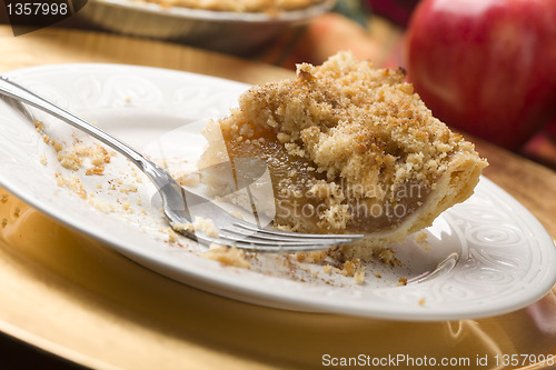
Query: Say the depth of the scattered crumb at (227, 256). In centimetres, please. No need to be exact.
Result: ~32 cm
Query: What's the camera depth reading for the spot at pixel (343, 166), in centimetres? No need to be exact.
Result: ~36 cm
Query: Less than 15 cm from the camera: is that where the slice of apple pie at (346, 152) is? (yes/no)
Result: no
Query: Is the spot at pixel (467, 286) in excess of 70 cm from the lens? (yes/no)
Result: no
Query: Report the depth value at the spot at pixel (161, 203). In centimetres, please. No need to be exact.
Result: ~35 cm
